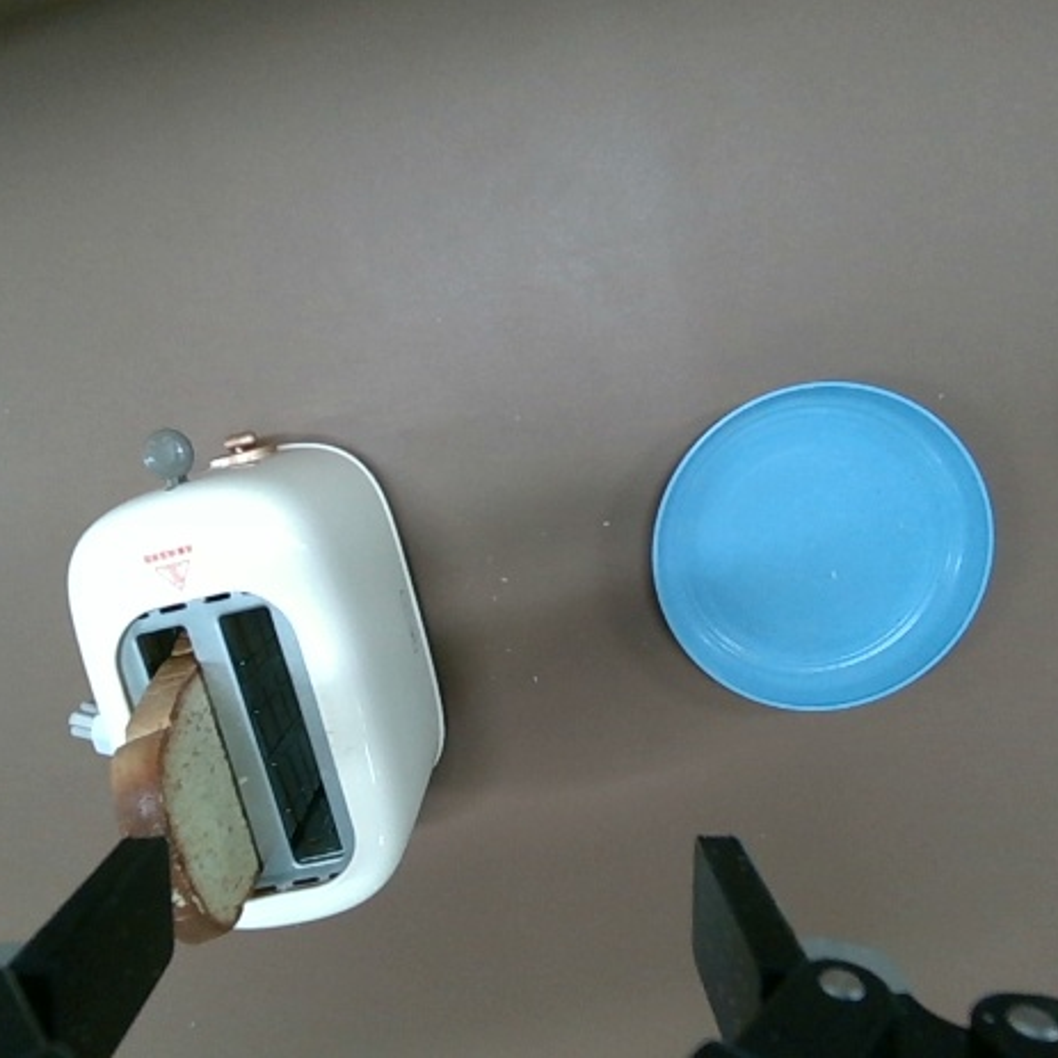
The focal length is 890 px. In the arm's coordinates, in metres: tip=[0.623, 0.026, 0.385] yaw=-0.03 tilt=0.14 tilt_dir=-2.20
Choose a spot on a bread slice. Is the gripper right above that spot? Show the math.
Bread slice: pixel (172, 778)
Where the gripper would land: (525, 490)
Gap right in the image ~ -0.137 m
Gap up in the image ~ -0.080 m
Image right, in the arm's axes = (cos(yaw), sin(yaw)) = (cos(-0.03), sin(-0.03)) = (1.000, -0.030)
Image up, in the arm's axes = (-sin(yaw), cos(yaw)) = (0.030, 1.000)
Move = gap right * image right + gap up * image up = -0.137 * (1.000, -0.030) + (-0.080) * (0.030, 1.000) = (-0.139, -0.076) m
New position = tip + move = (0.623, 0.026) + (-0.139, -0.076) = (0.484, -0.050) m
Distance to move = sqrt((-0.139)**2 + (-0.076)**2) = 0.158 m
Lined up (within 0.02 m)? 0.158 >= 0.02, so no
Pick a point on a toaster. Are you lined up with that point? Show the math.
Toaster: pixel (268, 560)
Where the gripper would land: (525, 490)
Gap right in the image ~ -0.110 m
Gap up in the image ~ -0.003 m
Image right, in the arm's axes = (cos(yaw), sin(yaw)) = (cos(-0.03), sin(-0.03)) = (1.000, -0.030)
Image up, in the arm's axes = (-sin(yaw), cos(yaw)) = (0.030, 1.000)
Move = gap right * image right + gap up * image up = -0.110 * (1.000, -0.030) + (-0.003) * (0.030, 1.000) = (-0.110, 0.000) m
New position = tip + move = (0.623, 0.026) + (-0.110, 0.000) = (0.513, 0.026) m
Distance to move = sqrt((-0.110)**2 + 0.000**2) = 0.110 m
Lined up (within 0.02 m)? 0.110 >= 0.02, so no
